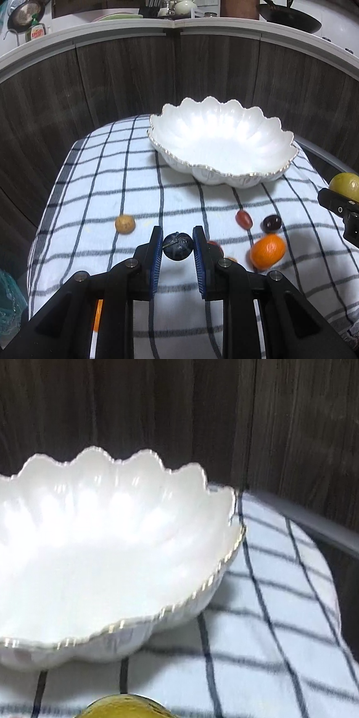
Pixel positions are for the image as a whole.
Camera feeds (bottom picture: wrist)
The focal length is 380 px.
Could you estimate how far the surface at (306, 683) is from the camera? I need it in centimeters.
23.3 centimeters, roughly.
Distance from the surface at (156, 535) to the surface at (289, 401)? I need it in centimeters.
Just about 30.3 centimeters.
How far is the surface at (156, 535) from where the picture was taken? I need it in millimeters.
374 millimeters, roughly.
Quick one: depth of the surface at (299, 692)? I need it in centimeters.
About 22.7 centimeters from the camera.
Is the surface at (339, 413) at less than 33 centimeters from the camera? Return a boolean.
false
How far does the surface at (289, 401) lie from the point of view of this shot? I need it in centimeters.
About 51.1 centimeters.
